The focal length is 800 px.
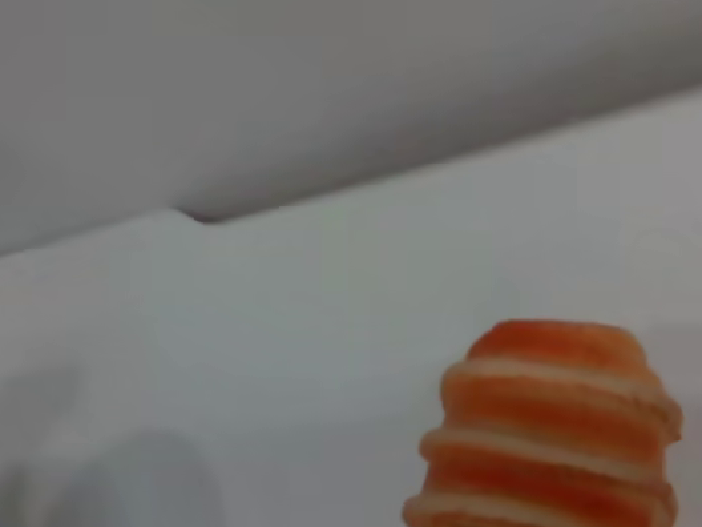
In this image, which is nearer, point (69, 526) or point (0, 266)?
point (69, 526)

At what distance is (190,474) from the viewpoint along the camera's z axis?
1.193 feet

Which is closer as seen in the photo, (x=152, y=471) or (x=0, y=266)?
(x=152, y=471)

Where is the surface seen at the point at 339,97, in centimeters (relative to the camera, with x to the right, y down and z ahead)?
(-0.5, -7.7, 37.5)

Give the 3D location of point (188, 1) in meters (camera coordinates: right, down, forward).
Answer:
(-0.068, -0.109, 0.336)

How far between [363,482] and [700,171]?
0.17m

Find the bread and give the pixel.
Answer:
[541,457]

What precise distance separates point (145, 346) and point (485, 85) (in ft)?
0.72

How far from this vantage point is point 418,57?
1.139ft

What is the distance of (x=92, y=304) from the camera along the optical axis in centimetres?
47.7

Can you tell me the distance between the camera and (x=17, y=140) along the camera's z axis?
44.1 centimetres

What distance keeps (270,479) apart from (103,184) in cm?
21.9

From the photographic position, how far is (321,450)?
0.33m

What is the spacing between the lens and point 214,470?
0.36 meters

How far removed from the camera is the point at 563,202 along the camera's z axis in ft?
1.02

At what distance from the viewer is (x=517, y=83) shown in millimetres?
351

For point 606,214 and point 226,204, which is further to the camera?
point 226,204

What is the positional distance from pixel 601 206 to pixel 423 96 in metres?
0.10
